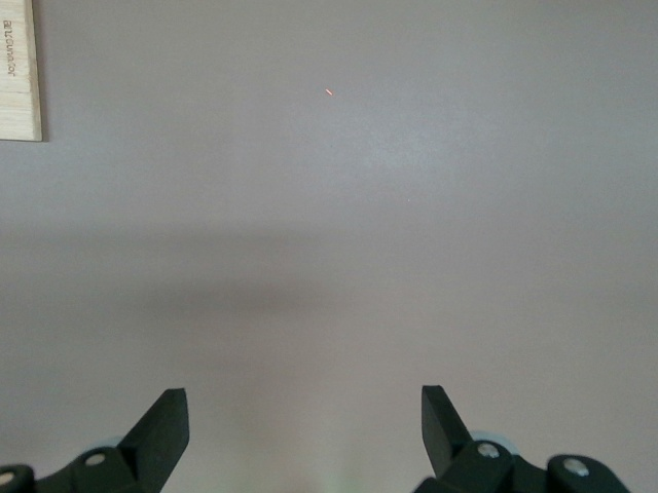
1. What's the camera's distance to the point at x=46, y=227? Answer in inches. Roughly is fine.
Depth: 23 inches.
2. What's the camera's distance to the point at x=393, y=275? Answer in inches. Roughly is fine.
Depth: 24 inches.
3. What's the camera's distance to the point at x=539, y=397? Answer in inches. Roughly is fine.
Depth: 26 inches.
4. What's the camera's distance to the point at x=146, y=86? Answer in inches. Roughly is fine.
Depth: 22 inches.
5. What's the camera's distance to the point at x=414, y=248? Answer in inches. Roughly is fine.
Depth: 24 inches.
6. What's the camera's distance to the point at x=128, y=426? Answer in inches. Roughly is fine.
Depth: 26 inches.
